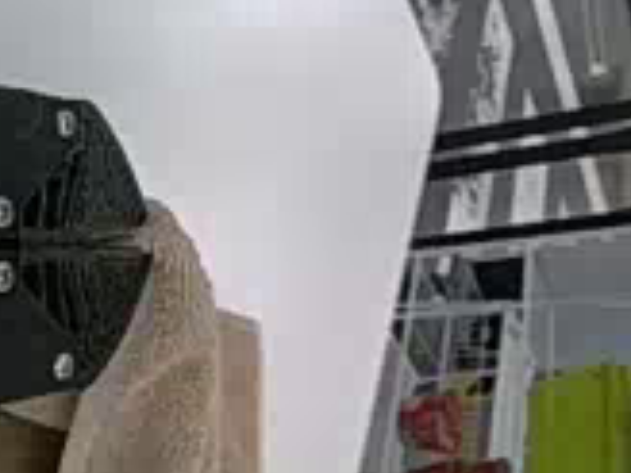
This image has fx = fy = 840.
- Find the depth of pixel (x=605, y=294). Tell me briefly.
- It's roughly 2.22 m from the lens.
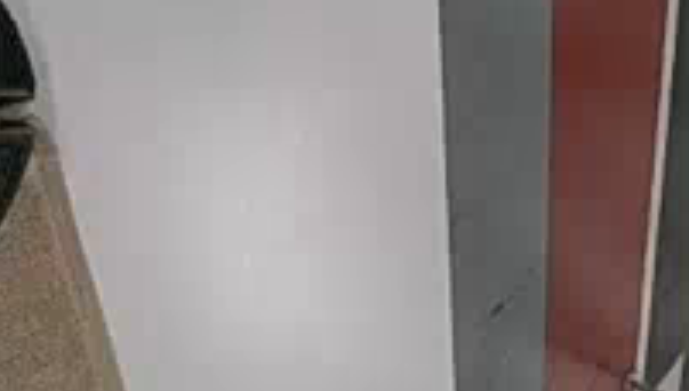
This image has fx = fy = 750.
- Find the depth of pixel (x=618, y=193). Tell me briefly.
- It's roughly 2.93 m from the lens.
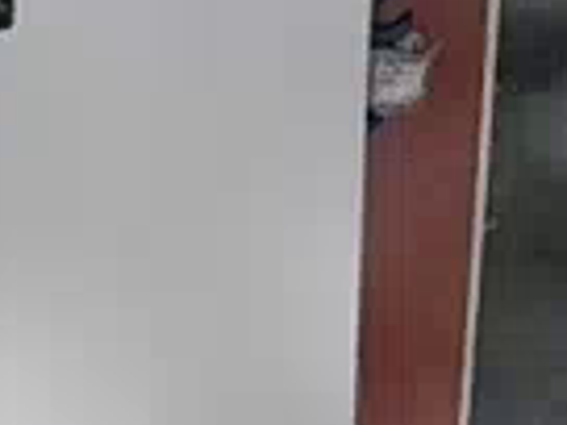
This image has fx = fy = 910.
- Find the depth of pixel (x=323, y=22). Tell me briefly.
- It's roughly 0.58 m from the lens.
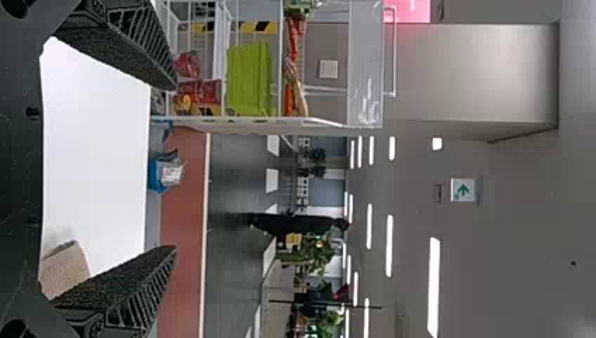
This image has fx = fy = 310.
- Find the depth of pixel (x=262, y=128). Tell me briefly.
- It's roughly 2.56 m from the lens.
